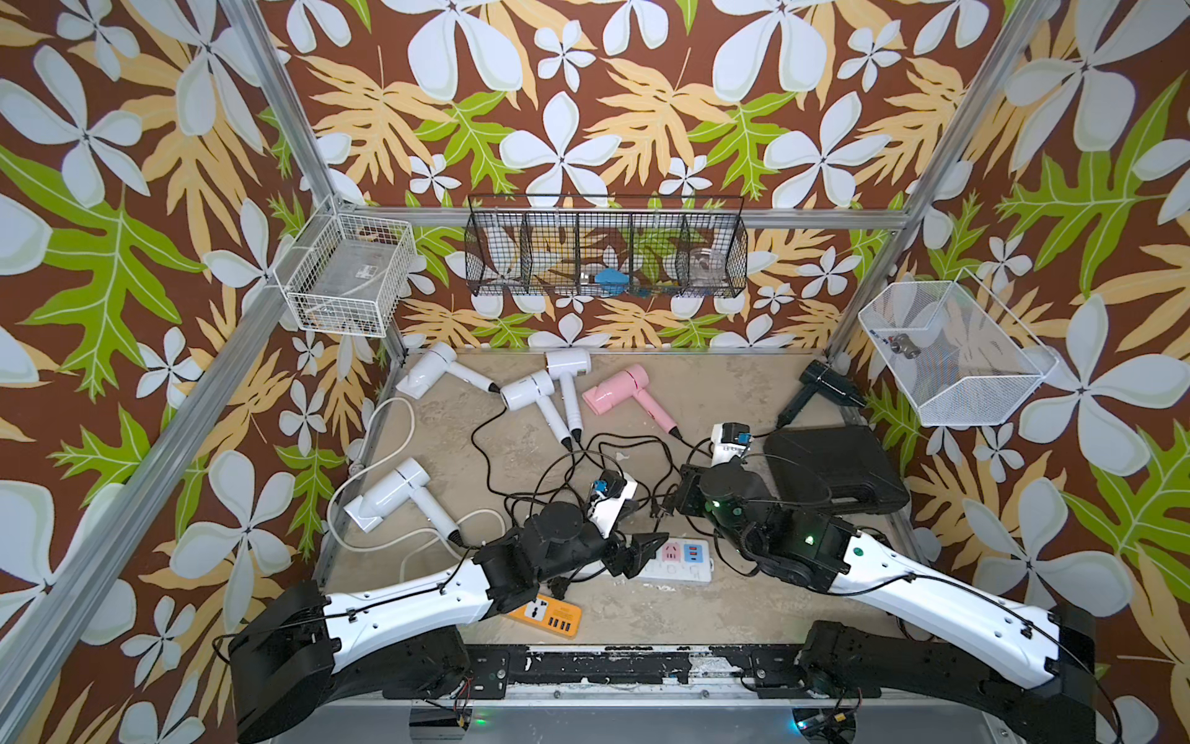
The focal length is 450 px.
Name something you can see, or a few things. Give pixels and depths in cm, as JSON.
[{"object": "blue object in basket", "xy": [615, 281], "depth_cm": 96.0}, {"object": "white mesh basket", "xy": [957, 355], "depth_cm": 83.2}, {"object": "metal clip in basket", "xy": [902, 343], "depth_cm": 87.4}, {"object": "black hair dryer", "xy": [819, 376], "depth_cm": 111.0}, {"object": "pink hair dryer", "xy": [628, 384], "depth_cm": 109.4}, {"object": "black plastic tool case", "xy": [832, 472], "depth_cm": 93.1}]
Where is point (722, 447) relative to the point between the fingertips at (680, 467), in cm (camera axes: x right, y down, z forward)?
4.3, -4.3, -9.2
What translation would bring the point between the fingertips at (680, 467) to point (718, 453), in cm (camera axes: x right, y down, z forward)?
3.5, -3.5, -9.9
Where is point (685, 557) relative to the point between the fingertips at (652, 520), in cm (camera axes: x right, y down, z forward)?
7.8, 10.4, 13.0
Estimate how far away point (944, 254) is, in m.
0.88
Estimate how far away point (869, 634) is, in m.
0.62
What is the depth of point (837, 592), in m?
0.50
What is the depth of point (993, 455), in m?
0.76
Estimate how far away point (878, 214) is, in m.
0.96
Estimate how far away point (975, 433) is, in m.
0.80
